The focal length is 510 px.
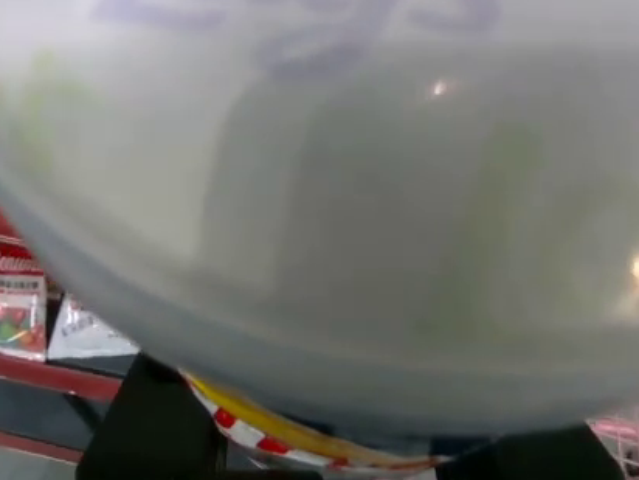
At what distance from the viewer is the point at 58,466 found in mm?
1058

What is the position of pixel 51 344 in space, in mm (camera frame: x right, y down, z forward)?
(-375, 146, 699)

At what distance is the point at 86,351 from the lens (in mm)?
696

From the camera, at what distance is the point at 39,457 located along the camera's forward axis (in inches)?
41.79

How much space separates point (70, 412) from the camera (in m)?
1.039

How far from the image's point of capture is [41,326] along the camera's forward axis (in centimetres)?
70.4

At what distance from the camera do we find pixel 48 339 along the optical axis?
0.706 m

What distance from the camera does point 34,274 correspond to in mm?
715

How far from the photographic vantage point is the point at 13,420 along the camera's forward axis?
1030 millimetres

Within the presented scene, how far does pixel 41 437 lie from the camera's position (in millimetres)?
1017
